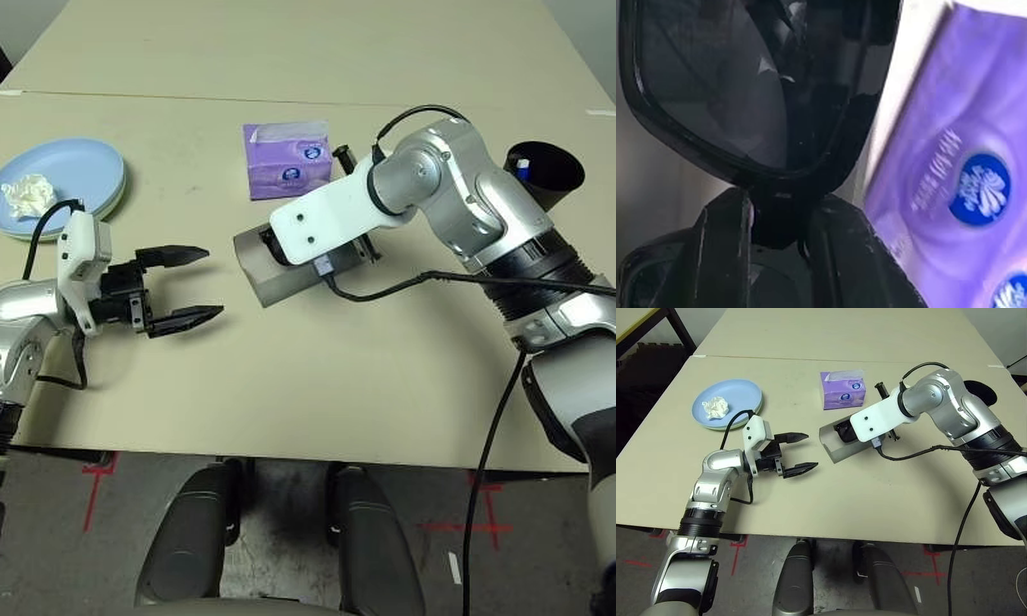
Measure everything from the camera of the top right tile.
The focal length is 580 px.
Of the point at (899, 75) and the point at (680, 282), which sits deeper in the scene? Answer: The point at (899, 75).
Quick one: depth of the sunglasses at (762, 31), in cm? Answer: 11.1 centimetres.
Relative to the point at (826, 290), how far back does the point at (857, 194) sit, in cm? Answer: 14.2 centimetres.
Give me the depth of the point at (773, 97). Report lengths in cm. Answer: 11.6 centimetres.
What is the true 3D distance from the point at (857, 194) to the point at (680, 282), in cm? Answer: 14.7 centimetres.
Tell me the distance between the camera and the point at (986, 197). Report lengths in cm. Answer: 20.9 centimetres.
